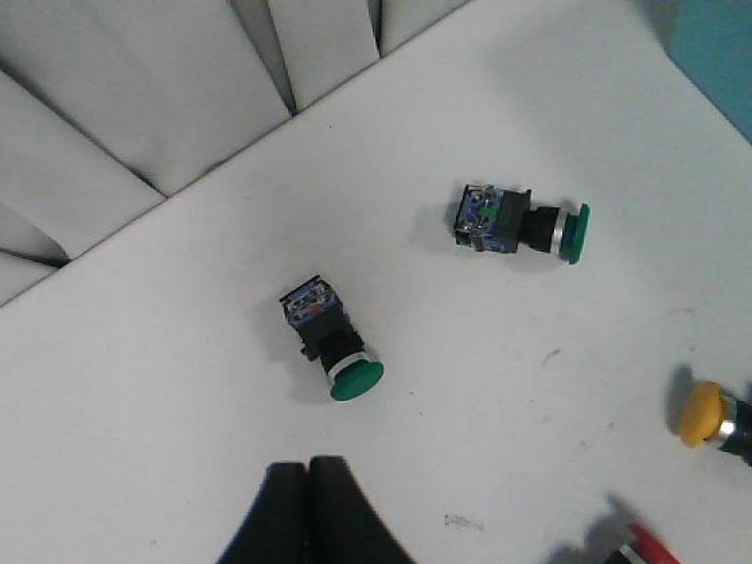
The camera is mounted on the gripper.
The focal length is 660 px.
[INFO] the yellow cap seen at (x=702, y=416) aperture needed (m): 0.023
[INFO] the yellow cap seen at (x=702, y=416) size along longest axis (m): 0.032
